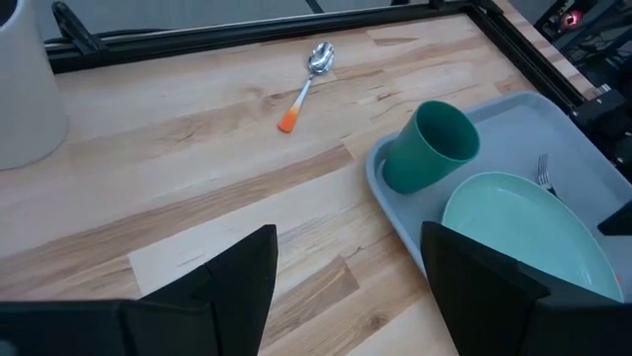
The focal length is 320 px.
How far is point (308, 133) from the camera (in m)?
0.414
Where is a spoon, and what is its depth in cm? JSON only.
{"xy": [321, 58], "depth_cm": 46.3}
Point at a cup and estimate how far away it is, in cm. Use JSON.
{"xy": [439, 134], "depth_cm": 37.9}
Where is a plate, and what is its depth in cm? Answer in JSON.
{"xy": [504, 212], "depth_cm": 43.4}
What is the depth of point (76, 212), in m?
0.293
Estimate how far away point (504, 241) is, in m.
0.415
